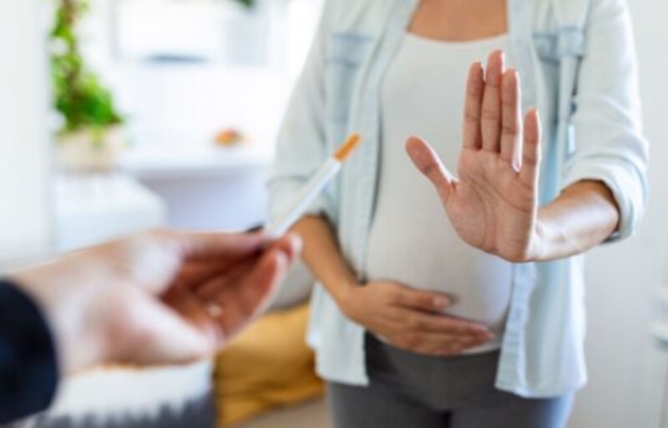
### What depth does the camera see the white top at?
4.0ft

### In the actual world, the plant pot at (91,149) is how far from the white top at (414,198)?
5.7ft

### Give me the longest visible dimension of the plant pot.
0.6ft

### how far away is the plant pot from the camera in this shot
9.1ft

